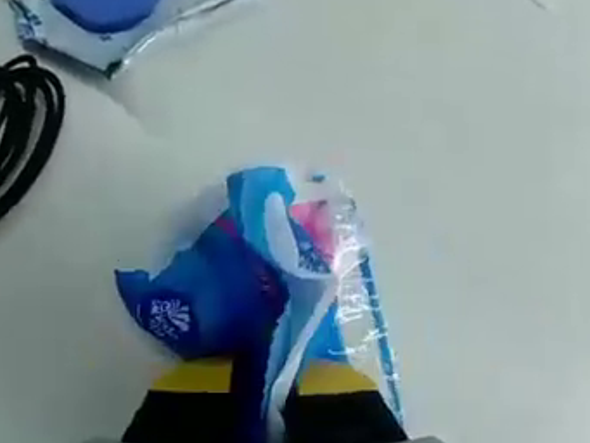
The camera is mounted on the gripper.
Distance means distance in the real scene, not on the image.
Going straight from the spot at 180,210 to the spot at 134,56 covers 74mm.
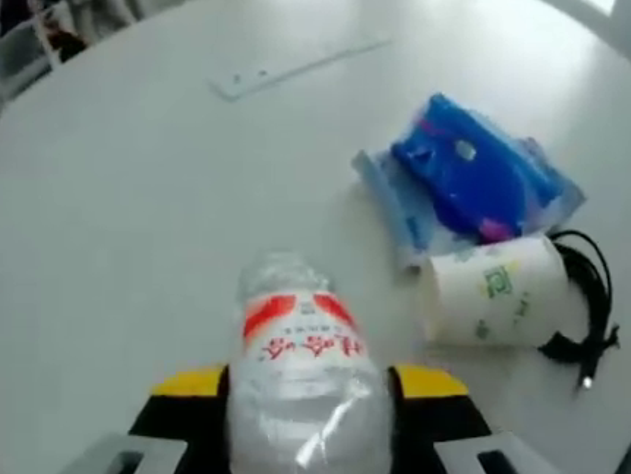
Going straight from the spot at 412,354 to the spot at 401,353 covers 7mm.
